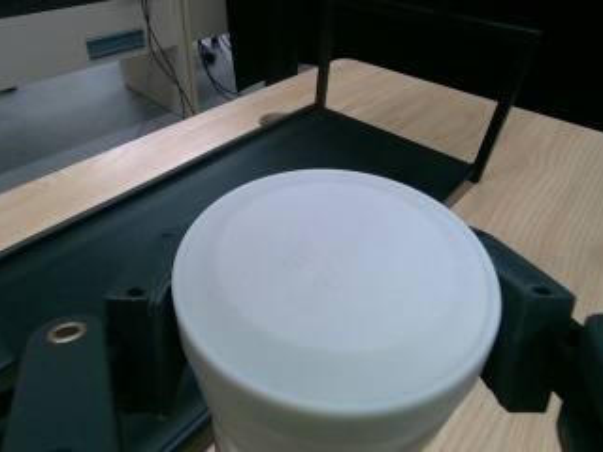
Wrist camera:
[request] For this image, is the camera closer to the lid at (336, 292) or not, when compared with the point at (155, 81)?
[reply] Yes.
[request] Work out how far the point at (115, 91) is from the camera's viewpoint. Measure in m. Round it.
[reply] Looks like 2.09 m.
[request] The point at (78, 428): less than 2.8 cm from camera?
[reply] No.
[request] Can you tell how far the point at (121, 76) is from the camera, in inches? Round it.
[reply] I'd say 88 in.
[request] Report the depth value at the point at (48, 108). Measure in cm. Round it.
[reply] I'd say 191 cm.
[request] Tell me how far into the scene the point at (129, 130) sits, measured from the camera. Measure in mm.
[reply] 1753 mm, roughly.
